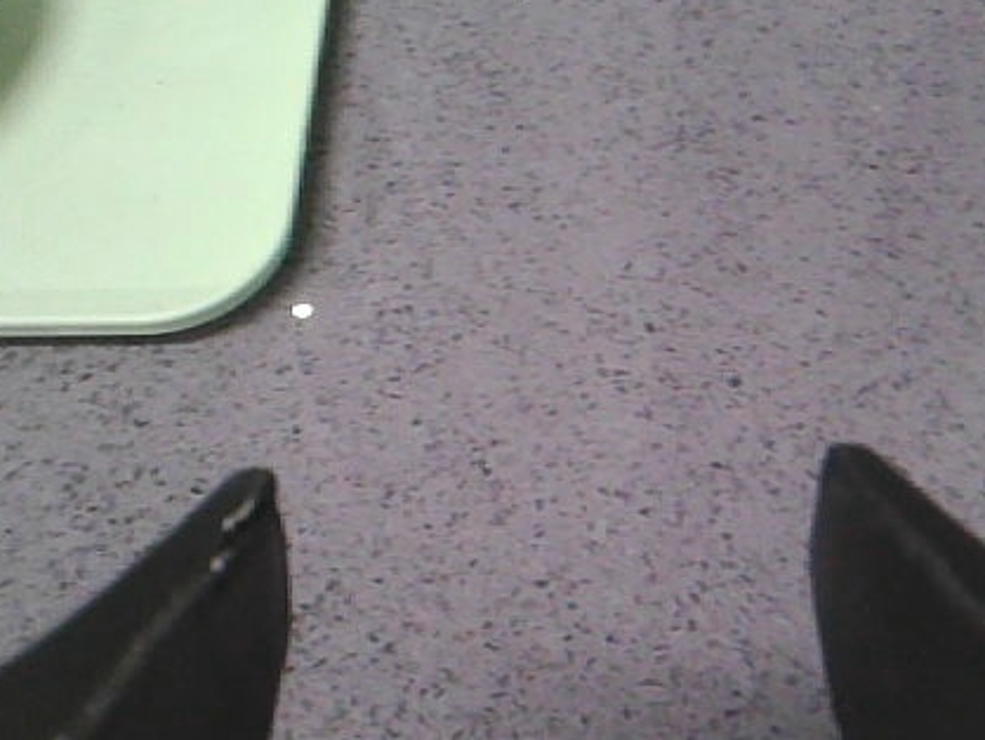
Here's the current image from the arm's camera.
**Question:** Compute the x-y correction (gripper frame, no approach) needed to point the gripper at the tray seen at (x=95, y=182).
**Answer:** 136 mm to the left / 37 mm down

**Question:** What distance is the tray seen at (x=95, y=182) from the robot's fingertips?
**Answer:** 268 mm

